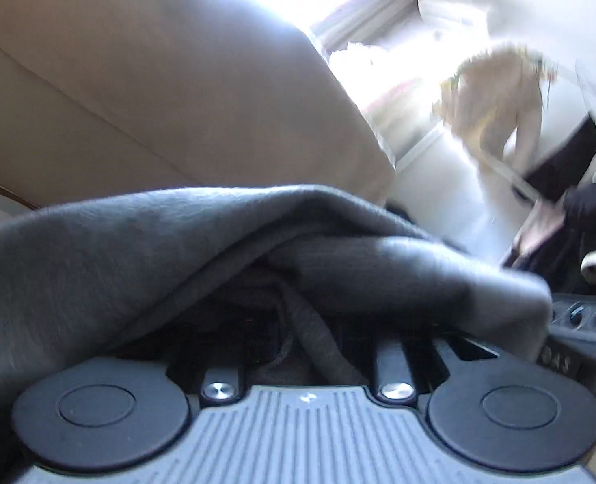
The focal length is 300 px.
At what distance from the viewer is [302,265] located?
0.09 meters

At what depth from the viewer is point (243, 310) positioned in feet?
0.33

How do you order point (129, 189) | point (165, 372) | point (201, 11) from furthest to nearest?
point (129, 189) → point (201, 11) → point (165, 372)

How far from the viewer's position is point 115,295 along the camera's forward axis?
7.5cm

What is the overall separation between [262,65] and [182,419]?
0.48m

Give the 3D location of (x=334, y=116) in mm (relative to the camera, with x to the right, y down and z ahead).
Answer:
(67, -234, 525)

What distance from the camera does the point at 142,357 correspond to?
7.8 cm

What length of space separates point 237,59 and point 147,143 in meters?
0.19

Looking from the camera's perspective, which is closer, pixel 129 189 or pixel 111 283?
pixel 111 283

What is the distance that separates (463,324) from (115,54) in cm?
48.2

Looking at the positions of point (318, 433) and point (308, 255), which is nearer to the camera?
point (318, 433)

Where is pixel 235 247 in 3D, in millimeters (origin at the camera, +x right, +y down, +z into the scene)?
(-18, 2, 87)

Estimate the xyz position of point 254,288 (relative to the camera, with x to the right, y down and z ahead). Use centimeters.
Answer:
(-1.4, 1.5, 9.7)

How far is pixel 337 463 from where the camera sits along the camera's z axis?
4.4 centimetres

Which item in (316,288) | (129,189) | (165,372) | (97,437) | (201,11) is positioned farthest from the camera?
(129,189)

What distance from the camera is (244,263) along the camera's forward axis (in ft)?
0.28

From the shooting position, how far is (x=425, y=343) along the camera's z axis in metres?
0.09

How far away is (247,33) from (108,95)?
0.23 meters

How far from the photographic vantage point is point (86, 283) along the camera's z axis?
73 millimetres

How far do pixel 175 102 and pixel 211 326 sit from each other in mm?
413

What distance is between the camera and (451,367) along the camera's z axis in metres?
0.07

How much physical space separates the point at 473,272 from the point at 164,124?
45.8cm
